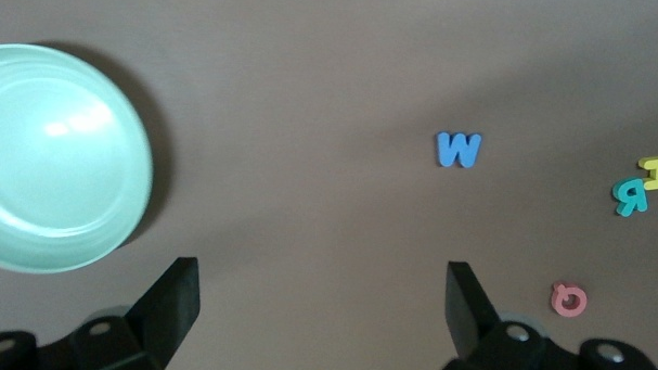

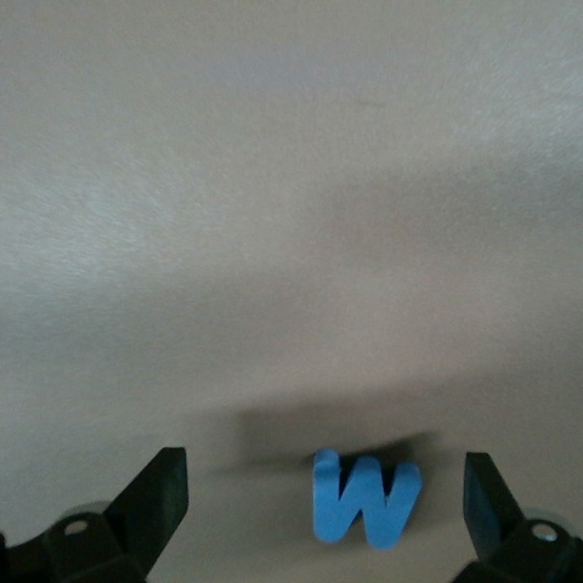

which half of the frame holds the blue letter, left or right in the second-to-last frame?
Right.
